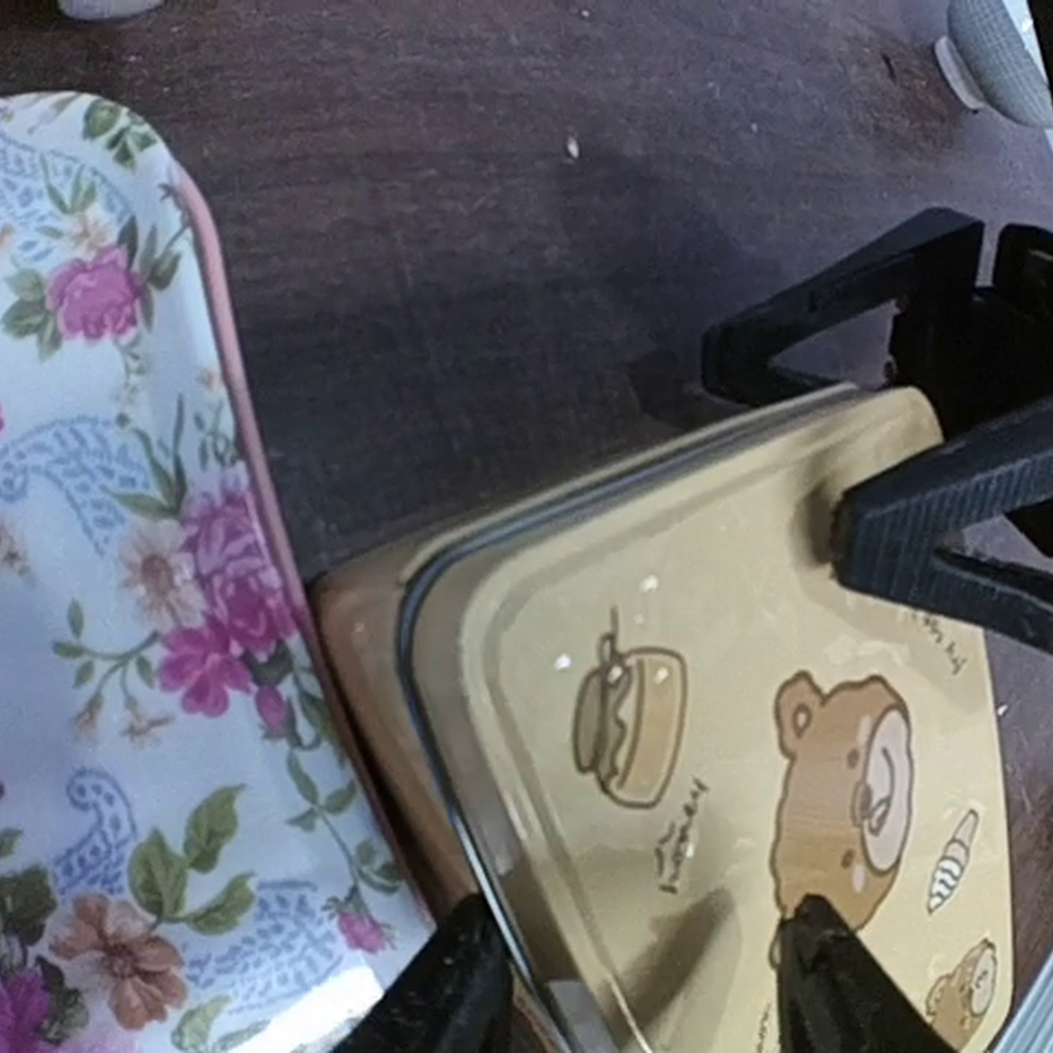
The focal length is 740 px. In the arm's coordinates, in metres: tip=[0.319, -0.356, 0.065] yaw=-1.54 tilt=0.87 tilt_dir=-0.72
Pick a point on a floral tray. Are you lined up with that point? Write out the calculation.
Floral tray: pixel (159, 867)
Spot straight below the gripper: (646, 930)
Error right in the picture ≈ -0.061 m
Error up in the picture ≈ 0.001 m
Picture right, in the arm's axes = (cos(yaw), sin(yaw)) = (cos(-1.54), sin(-1.54)) = (0.031, -1.000)
Picture up, in the arm's axes = (-sin(yaw), cos(yaw)) = (1.000, 0.031)
Move = error right × picture right + error up × picture up = -0.061 × (0.031, -1.000) + 0.001 × (1.000, 0.031) = (-0.001, 0.061) m
Target = tip + move = (0.319, -0.356) + (-0.001, 0.061) = (0.318, -0.295) m
Distance to move = √((-0.001)² + 0.061²) = 0.061 m
Lined up (within 0.02 m)? 0.061 ≥ 0.02, so no
